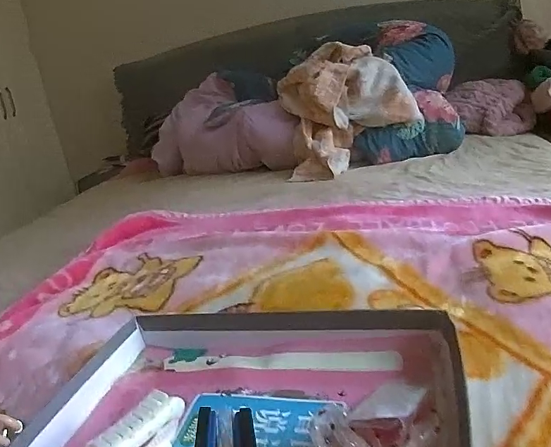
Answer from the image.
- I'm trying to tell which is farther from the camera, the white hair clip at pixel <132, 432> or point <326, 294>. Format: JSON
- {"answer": "point <326, 294>"}
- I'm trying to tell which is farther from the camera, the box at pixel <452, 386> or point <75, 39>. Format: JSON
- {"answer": "point <75, 39>"}
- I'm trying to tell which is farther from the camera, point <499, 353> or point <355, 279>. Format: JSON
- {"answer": "point <355, 279>"}
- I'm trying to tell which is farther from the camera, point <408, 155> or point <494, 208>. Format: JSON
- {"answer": "point <408, 155>"}
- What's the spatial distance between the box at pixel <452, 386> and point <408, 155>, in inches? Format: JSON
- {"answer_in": 38.8}
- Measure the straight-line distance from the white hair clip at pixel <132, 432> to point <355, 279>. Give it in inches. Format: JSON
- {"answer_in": 12.5}
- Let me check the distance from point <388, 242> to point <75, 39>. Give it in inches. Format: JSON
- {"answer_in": 107.3}
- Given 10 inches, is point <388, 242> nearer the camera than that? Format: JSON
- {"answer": false}
